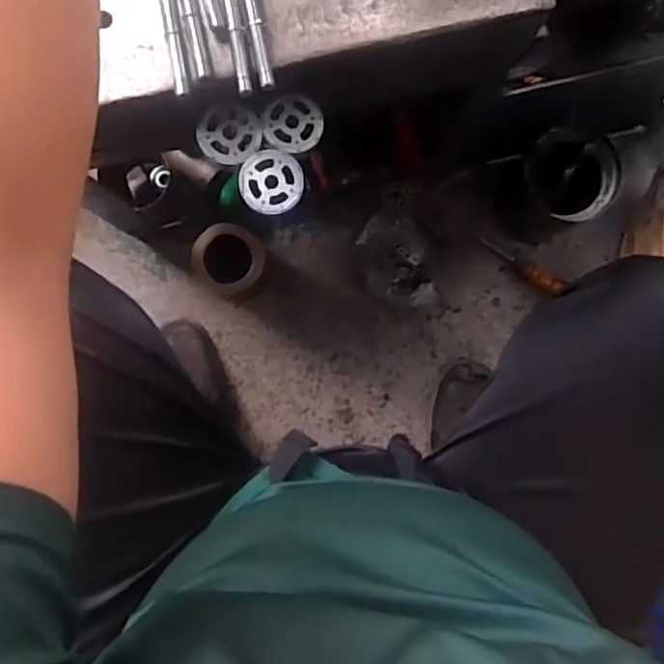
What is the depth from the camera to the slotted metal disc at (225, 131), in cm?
52.5
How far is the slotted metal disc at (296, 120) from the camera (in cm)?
53.1
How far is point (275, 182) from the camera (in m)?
0.522
